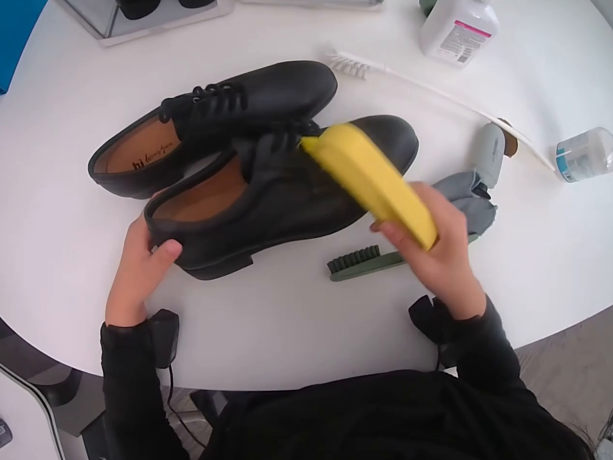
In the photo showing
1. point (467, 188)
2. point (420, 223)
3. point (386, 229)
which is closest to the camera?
point (420, 223)

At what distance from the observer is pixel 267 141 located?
0.788 feet

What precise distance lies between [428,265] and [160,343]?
0.974 feet

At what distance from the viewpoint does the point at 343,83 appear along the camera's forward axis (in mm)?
337

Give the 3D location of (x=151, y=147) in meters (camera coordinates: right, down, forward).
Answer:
(-0.176, -0.097, 0.297)

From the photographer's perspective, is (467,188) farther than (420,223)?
Yes

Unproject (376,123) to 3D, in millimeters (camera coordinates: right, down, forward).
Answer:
(78, -115, 302)

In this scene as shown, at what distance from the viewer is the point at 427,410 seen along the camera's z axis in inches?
7.33

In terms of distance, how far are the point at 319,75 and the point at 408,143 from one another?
12.8 centimetres

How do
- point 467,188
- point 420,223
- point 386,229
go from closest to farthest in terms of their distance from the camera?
point 420,223
point 386,229
point 467,188

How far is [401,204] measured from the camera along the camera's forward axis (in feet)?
0.714

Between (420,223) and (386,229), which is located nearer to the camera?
(420,223)

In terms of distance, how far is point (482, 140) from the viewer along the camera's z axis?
35.5cm

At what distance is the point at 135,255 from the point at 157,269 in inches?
1.15

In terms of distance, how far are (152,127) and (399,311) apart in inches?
14.00

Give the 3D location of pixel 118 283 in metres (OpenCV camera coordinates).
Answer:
(-0.191, 0.055, 0.255)

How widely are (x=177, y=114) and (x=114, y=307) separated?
0.676 ft

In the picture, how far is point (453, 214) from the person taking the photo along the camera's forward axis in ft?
0.769

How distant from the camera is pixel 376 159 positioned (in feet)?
0.677

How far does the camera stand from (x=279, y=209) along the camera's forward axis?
10.56 inches

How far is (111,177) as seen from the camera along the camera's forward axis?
0.244 metres

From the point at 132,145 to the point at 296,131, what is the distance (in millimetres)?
197
